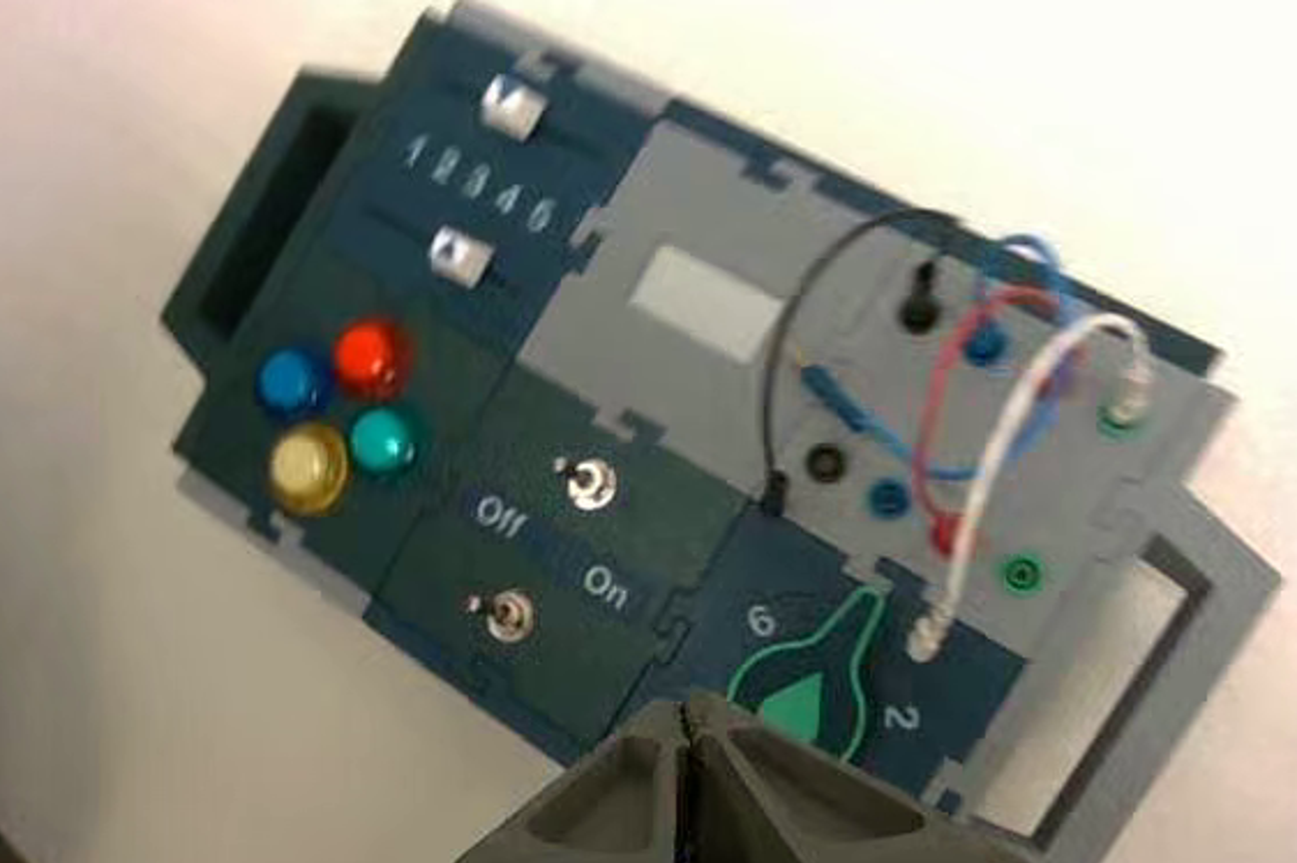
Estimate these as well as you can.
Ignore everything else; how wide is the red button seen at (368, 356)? Approx. 2.8 centimetres.
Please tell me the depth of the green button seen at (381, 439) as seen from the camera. Approx. 35.1 centimetres.
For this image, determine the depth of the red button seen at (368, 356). Approx. 35.6 centimetres.
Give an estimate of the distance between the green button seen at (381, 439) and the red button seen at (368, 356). Approx. 3.2 centimetres.
